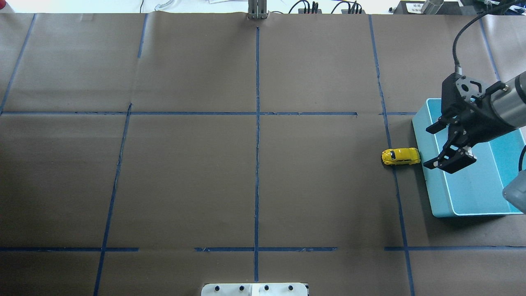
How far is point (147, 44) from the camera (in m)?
0.982
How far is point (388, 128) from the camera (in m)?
0.887
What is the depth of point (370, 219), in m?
0.789
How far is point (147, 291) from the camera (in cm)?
71.5
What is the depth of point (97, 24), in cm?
102.0
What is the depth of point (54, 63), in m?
0.952
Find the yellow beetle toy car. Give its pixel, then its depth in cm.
(394, 156), 81.1 cm
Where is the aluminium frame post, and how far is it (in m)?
(257, 9), 0.993 m
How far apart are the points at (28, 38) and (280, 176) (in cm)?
98.2
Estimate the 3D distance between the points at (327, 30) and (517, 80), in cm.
67.8
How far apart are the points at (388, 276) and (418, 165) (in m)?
0.323
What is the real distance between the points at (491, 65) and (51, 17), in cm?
154.3
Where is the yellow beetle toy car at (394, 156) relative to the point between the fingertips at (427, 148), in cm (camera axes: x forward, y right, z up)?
18.0, 0.8, -2.3
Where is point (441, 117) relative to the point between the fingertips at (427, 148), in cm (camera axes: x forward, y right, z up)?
-2.0, 1.8, 6.6
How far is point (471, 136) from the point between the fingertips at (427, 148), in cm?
12.3
